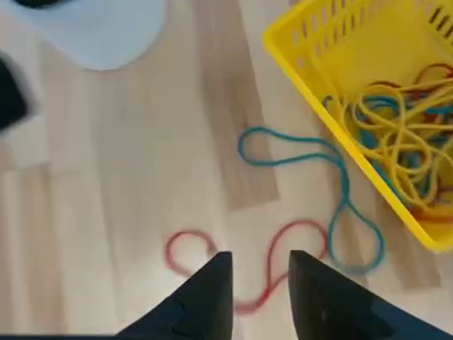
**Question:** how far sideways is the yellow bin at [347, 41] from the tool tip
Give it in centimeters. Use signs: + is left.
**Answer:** -6.9

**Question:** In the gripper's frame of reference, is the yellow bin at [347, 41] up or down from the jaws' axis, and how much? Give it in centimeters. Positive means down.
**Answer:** -7.4

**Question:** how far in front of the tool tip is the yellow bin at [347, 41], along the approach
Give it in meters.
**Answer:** 0.175

